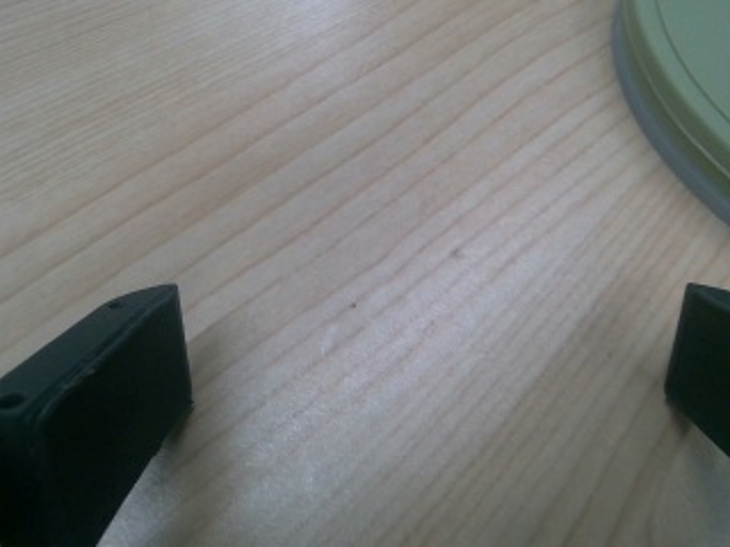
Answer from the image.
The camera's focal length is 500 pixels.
<question>From where this photo was taken, how far away is the surface at column 343, row 377, in cm?</question>
<answer>9.8 cm</answer>
<question>What is the depth separation between the surface at column 724, row 311 and the surface at column 96, row 83, the farther of the two, in cm?</question>
<answer>6.3 cm</answer>
<question>The surface at column 172, row 347 closer than 20 cm to the lens? True or false?</question>
<answer>true</answer>
<question>Depth to the surface at column 165, row 258, please. I need it in cm.</question>
<answer>11.0 cm</answer>
<question>I'd like to know the distance between the surface at column 432, row 151 and the surface at column 96, row 83. I need it in cm.</question>
<answer>9.3 cm</answer>
<question>Any idea how far the surface at column 724, row 311 is from the surface at column 343, row 377, in cm?</question>
<answer>6.5 cm</answer>
<question>How far does the surface at column 555, row 267 lie from the point of view of this shot, in cm?</question>
<answer>10.7 cm</answer>
